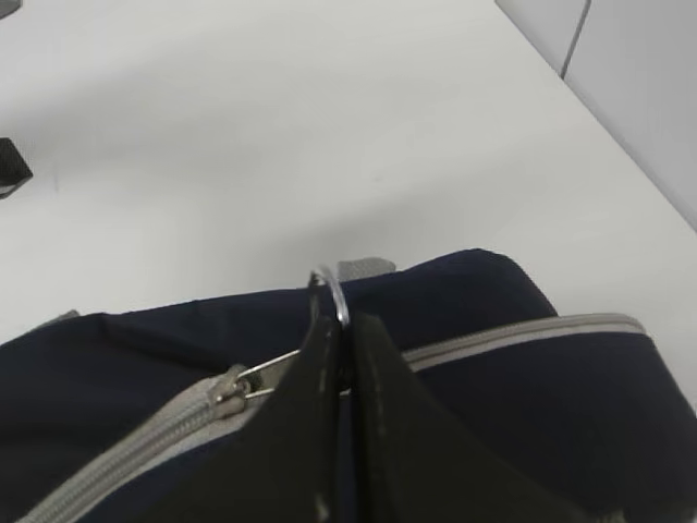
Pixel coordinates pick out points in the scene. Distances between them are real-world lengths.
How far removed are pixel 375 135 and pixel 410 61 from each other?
0.309 feet

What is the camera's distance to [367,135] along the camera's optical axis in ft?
1.524

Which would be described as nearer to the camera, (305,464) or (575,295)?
(305,464)

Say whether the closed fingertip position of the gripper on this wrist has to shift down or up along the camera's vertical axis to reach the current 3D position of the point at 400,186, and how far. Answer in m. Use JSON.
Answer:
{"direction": "up", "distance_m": 0.070}

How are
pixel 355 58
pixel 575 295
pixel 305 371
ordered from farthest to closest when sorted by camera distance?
pixel 355 58 > pixel 575 295 > pixel 305 371

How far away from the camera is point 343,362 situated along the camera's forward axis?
10.3cm

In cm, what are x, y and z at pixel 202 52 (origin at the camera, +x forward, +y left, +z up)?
(53.5, 14.8, 18.8)

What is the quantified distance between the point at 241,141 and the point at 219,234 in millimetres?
96

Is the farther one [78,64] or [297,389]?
[78,64]

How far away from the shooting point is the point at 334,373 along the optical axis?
93mm

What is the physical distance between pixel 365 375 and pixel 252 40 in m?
0.509

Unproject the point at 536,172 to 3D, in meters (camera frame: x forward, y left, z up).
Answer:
(0.430, -0.149, 0.055)

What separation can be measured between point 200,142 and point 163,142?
0.112 feet

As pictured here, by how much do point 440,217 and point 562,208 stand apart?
0.093 metres

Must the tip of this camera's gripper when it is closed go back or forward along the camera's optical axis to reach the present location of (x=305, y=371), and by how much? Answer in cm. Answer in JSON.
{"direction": "back", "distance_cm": 2.9}

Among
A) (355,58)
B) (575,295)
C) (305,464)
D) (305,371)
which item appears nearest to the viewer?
(305,464)

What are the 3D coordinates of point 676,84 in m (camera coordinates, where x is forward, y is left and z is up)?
(0.358, -0.216, 0.104)

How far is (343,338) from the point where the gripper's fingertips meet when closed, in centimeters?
1.7

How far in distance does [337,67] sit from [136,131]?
194 millimetres

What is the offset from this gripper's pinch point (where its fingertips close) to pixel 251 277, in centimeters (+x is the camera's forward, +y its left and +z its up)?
(28.4, 7.5, -0.2)

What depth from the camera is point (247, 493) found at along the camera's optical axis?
2.37 inches

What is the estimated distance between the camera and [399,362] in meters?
0.095

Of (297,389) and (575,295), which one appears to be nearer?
(297,389)

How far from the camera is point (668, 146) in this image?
0.386m

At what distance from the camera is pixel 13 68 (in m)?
0.546

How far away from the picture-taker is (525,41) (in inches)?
19.83

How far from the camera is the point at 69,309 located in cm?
40.3
